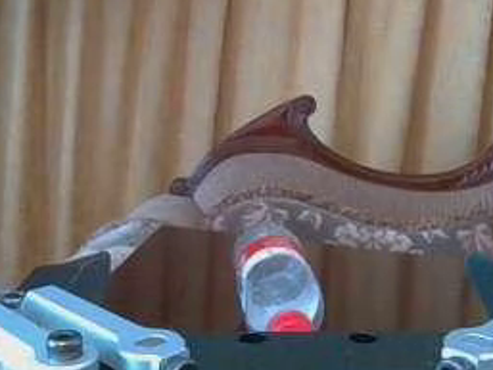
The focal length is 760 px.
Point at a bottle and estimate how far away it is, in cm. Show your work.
Location: (279, 280)
Edges: (238, 283), (314, 273)
Apparent size = √((314 − 238)² + (283 − 273)²) = 77 px
Real size ≈ 6.0 cm
Depth = focal length × real size ÷ apparent size = 760 × 6.0 ÷ 77 = 59.2 cm
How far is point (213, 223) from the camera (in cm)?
178.2
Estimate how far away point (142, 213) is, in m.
1.887
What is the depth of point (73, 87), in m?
2.576
